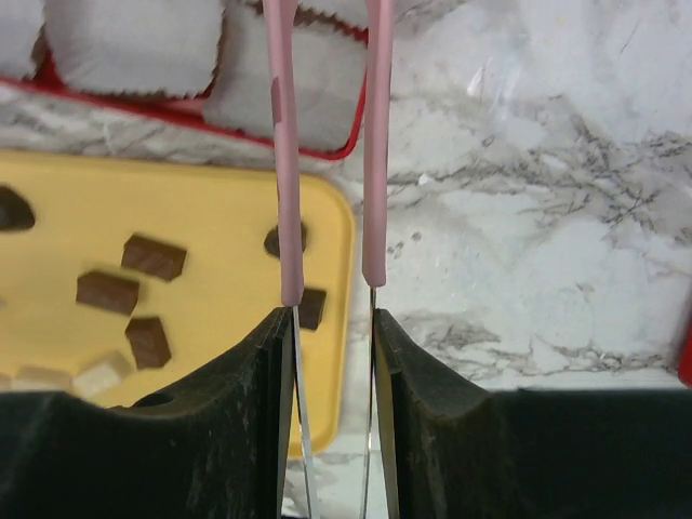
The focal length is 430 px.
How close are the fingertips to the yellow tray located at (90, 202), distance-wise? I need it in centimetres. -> 20.7
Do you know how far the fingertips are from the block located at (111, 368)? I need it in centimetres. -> 22.8
